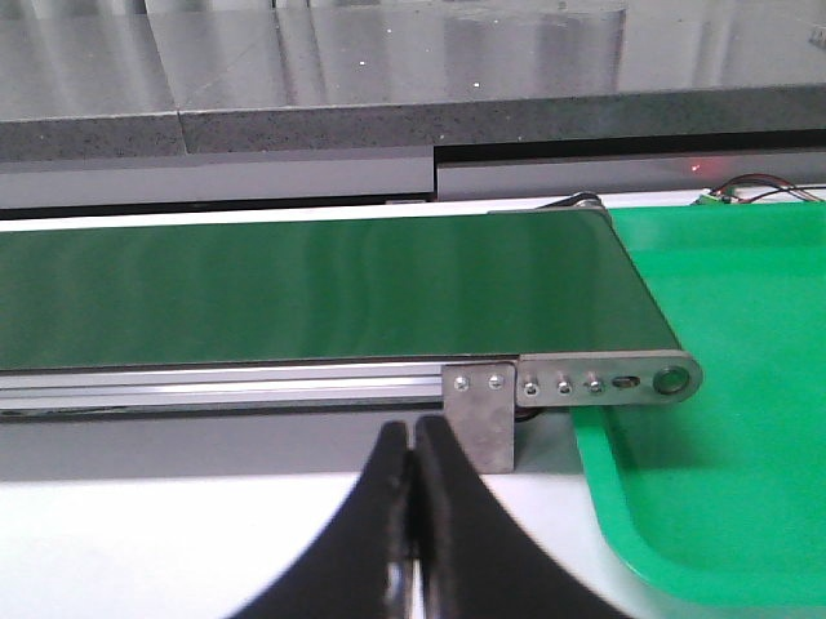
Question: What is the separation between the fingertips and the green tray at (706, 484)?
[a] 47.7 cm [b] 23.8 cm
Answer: [b]

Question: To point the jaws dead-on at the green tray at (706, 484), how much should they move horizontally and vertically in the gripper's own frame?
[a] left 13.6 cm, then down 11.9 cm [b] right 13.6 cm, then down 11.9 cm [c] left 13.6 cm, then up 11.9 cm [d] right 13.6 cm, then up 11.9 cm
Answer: [b]

